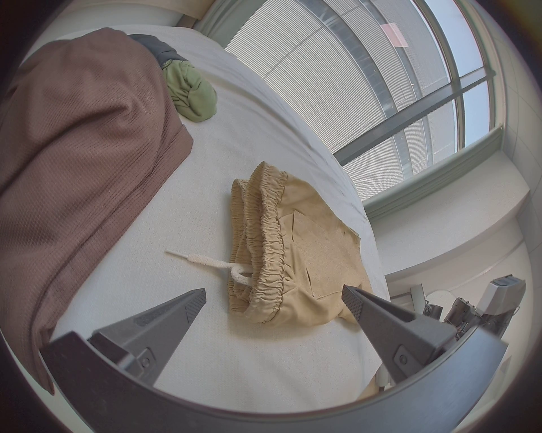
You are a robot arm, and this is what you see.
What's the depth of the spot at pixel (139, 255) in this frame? roughly 87 mm
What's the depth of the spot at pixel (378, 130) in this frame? roughly 1034 mm
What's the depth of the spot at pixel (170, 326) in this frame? roughly 49 mm
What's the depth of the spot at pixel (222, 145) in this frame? roughly 205 mm
